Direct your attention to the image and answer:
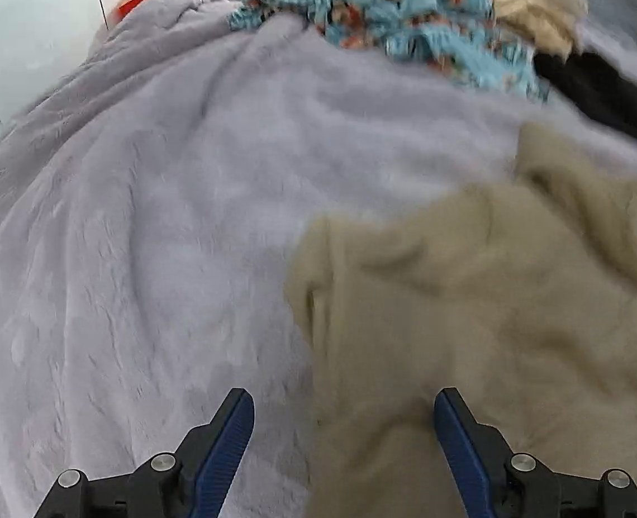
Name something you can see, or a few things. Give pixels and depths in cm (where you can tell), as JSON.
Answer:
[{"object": "tan quilted puffer jacket", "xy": [535, 314], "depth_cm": 14.3}, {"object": "blue patterned garment", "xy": [395, 29]}, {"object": "black garment", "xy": [619, 108]}, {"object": "lilac bed cover", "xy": [115, 257], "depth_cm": 20.4}]

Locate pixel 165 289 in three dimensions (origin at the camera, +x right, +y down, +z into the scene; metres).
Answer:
(-0.092, 0.016, 0.195)

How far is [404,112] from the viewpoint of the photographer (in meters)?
0.32

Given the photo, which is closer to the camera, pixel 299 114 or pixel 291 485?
pixel 291 485

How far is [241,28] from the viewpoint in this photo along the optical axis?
49.2cm

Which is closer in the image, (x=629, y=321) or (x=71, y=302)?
(x=629, y=321)

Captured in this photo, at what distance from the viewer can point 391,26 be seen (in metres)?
0.43

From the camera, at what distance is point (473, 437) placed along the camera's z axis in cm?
7.8

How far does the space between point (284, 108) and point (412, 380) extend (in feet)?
0.97

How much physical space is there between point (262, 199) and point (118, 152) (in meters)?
0.15

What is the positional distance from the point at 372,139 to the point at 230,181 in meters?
0.13

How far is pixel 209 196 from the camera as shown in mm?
245

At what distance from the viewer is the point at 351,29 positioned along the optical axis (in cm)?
45.2

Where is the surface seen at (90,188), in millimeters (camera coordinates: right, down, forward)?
(-189, -65, 240)

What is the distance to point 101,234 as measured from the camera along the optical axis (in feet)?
0.70

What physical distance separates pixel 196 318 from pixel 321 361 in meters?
0.09

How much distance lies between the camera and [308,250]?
148 mm

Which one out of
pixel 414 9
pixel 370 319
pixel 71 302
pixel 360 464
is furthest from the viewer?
pixel 414 9
